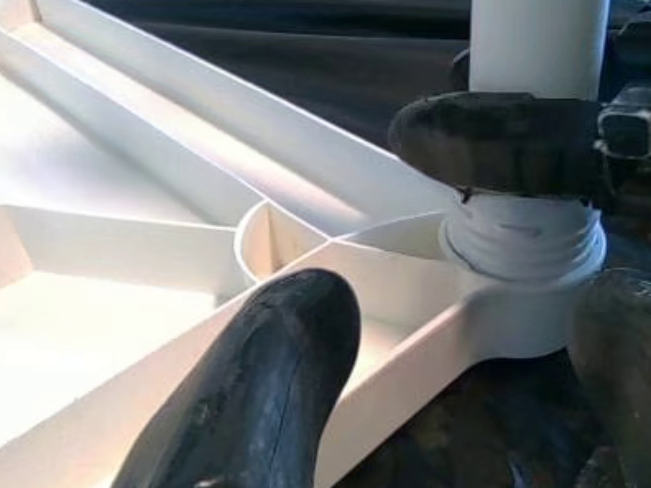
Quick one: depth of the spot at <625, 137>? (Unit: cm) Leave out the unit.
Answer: 14.2
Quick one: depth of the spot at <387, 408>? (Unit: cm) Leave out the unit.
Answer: 17.5
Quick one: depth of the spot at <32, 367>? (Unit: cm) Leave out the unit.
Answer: 22.3
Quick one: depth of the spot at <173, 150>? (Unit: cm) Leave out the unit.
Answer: 27.8
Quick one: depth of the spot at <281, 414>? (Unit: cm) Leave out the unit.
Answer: 7.1
